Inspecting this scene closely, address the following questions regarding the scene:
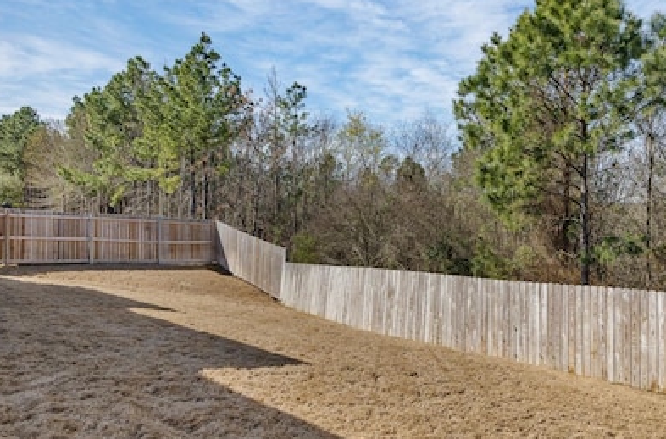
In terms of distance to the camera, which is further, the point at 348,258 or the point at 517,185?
the point at 348,258

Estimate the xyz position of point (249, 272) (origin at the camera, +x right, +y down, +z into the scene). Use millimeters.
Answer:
(-2644, 1720, 19165)

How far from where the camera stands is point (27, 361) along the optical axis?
6.46 m

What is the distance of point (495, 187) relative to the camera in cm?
1139

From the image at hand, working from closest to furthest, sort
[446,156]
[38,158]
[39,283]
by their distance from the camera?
[39,283]
[446,156]
[38,158]

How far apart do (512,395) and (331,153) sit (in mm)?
18775

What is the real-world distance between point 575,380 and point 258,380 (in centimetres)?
418

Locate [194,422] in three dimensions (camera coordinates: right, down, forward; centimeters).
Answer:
(-118, 176, 514)

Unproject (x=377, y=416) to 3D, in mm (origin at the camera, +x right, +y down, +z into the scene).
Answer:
(454, 1941, 5625)

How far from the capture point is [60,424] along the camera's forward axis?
486 centimetres

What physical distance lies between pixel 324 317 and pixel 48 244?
9.63m

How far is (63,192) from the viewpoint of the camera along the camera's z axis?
3546 centimetres

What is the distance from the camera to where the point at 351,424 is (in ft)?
17.7

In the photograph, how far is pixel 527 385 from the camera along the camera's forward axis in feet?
22.5

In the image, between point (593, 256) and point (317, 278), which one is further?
point (317, 278)

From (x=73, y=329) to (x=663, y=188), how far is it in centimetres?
1086

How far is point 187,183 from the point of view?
96.4 ft

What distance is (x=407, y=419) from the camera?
555cm

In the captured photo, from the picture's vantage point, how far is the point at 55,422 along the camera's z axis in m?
4.89

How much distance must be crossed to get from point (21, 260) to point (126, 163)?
49.8ft

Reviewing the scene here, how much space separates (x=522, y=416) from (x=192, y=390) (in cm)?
337

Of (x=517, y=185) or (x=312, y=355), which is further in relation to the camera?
(x=517, y=185)

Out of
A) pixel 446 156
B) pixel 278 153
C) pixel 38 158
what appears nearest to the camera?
pixel 446 156
